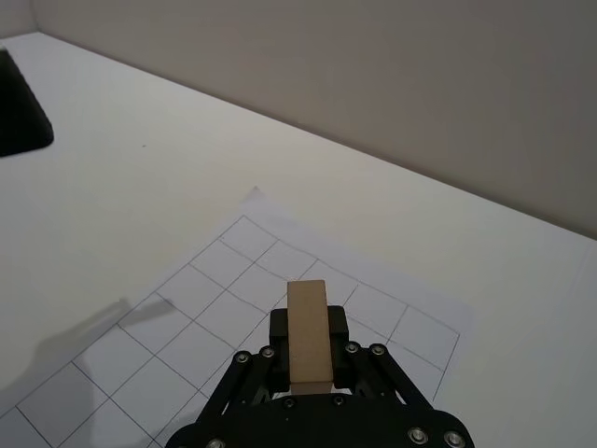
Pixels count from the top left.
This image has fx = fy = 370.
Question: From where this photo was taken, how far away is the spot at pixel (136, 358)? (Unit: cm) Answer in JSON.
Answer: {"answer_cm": 23.9}

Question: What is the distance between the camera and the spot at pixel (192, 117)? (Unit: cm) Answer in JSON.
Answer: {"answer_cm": 45.1}

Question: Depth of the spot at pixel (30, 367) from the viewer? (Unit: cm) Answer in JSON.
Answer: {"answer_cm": 23.2}

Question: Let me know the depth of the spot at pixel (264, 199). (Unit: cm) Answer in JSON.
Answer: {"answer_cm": 35.5}

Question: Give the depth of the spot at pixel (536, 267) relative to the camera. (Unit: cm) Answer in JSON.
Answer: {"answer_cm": 30.9}

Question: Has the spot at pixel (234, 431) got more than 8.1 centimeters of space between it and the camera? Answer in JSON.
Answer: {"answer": true}

